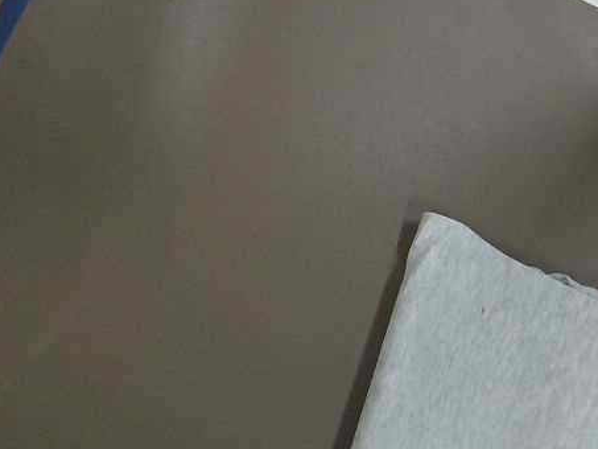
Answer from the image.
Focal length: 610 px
<question>What's nearer the camera in this picture, the surface at (85, 223) or the surface at (388, 300)?</question>
<answer>It's the surface at (85, 223).</answer>
<question>Please determine how far apart the surface at (442, 217) and the surface at (85, 223) are.</question>
<answer>It comes to 17 centimetres.</answer>
<question>I need the actual distance from the surface at (346, 239) to the surface at (32, 260), not the on-screen one.</question>
<answer>14 centimetres</answer>
<question>Quick one: how much further out is the surface at (442, 217) than the surface at (87, 270)?</question>
<answer>Just about 6 centimetres.</answer>
<question>How much distance separates the camera from the surface at (346, 239)?</question>
<answer>Estimated at 31 centimetres.</answer>
<question>Please tell me the depth of the surface at (24, 366) as seen from the camera.</question>
<answer>Depth: 24 centimetres.</answer>
<question>Depth reading at the surface at (32, 260)?</question>
<answer>The depth is 25 centimetres.</answer>
